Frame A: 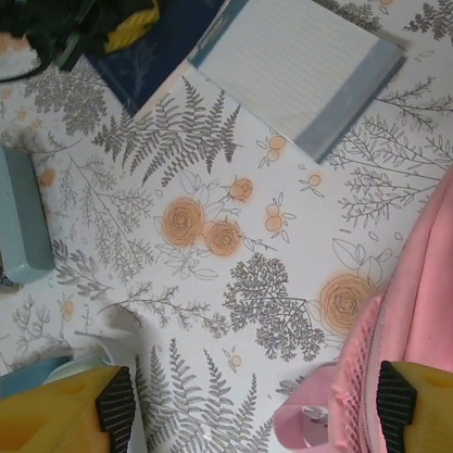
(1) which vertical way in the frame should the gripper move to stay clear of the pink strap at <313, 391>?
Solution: Up.
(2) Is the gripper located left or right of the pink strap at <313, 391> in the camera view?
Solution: Left.
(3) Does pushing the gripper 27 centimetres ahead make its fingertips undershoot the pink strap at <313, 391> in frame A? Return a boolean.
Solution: False
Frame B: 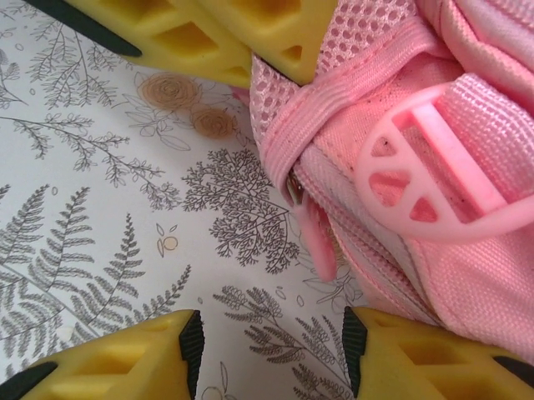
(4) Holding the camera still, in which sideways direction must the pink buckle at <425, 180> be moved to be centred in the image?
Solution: Left.
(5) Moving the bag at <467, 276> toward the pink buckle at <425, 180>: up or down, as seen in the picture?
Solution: Up.
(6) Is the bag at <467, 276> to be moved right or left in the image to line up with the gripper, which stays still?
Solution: Left.
